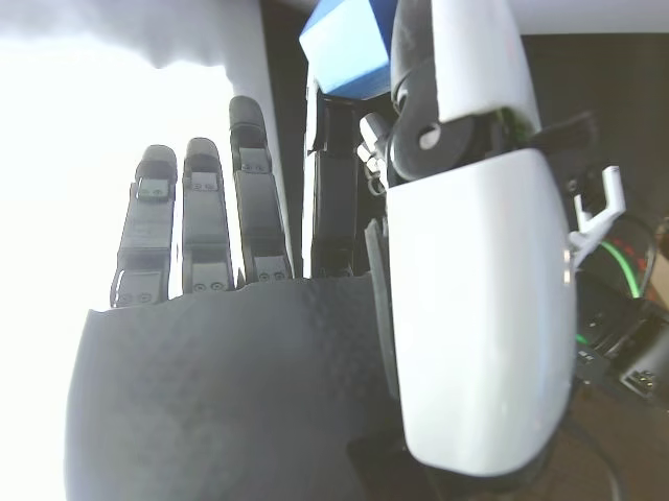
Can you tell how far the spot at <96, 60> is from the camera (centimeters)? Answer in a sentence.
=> The photo places the spot at <96, 60> at a depth of 25.7 centimetres.
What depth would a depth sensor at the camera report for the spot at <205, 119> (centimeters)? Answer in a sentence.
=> In this image, the depth of the spot at <205, 119> is roughly 32.7 centimetres.
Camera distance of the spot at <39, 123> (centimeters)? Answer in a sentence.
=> Along the camera's viewing axis, the spot at <39, 123> is 23.5 centimetres out.
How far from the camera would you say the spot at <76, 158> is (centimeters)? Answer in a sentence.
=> Seen from the camera, the spot at <76, 158> lies at a depth of 25.4 centimetres.
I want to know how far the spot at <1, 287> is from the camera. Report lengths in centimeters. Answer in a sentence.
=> From the lens, the spot at <1, 287> is about 23.0 centimetres away.
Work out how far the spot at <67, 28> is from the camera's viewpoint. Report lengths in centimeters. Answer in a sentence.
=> The camera's distance to the spot at <67, 28> comes out to 24.0 centimetres.
